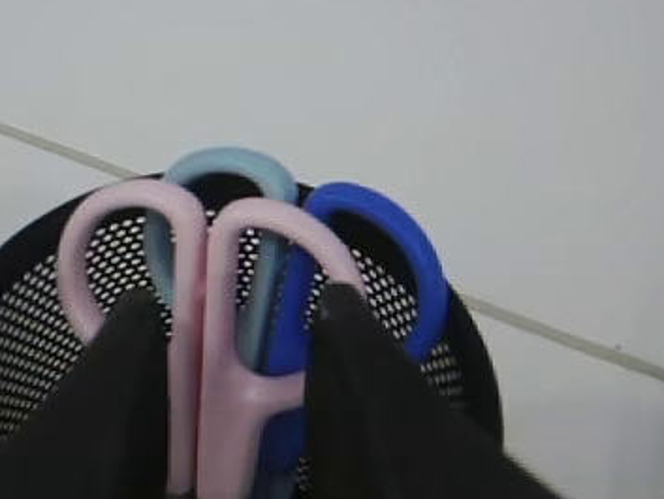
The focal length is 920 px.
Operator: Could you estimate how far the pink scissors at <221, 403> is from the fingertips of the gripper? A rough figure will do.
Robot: Estimated at 2 centimeters.
